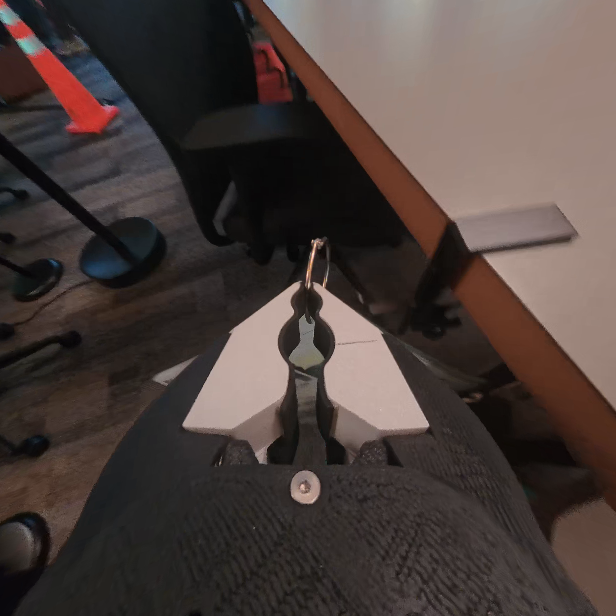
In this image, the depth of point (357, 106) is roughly 7.0 inches.
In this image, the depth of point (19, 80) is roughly 92.3 inches.
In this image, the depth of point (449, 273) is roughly 5.2 inches.
